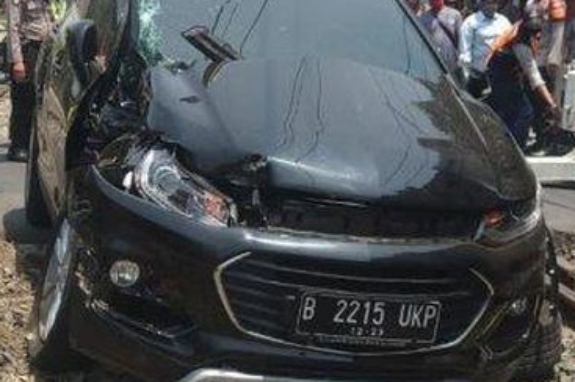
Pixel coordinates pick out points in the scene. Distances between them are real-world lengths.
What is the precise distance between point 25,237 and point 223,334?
125 inches

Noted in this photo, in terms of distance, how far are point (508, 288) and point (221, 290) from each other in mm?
1064

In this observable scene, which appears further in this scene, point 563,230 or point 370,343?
point 563,230

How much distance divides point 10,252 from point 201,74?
6.82ft

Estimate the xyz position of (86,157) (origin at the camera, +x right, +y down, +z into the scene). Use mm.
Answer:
(-786, -132, 4392)

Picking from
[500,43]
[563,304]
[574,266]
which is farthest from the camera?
[500,43]

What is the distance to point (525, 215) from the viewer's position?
169 inches

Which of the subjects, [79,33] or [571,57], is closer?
[79,33]

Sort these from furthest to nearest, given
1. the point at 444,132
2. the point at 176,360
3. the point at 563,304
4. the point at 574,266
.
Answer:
the point at 574,266 > the point at 563,304 > the point at 444,132 > the point at 176,360

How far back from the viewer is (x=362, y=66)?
4.88m

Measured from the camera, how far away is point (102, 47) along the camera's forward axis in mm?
4986

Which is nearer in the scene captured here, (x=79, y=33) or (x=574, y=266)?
(x=79, y=33)

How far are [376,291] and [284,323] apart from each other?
33 centimetres

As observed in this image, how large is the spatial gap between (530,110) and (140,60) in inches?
236

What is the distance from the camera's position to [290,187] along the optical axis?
150 inches

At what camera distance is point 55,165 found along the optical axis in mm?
5198

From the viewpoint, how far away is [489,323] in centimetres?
407

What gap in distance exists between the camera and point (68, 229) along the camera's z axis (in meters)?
4.35

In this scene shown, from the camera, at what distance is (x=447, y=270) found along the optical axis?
3.88 meters

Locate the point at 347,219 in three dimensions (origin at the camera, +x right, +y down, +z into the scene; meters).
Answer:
(0.20, 0.10, 3.86)

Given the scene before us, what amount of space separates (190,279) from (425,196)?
864 millimetres

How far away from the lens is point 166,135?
4.07 metres

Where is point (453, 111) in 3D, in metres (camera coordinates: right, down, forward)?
(0.69, -0.33, 4.73)
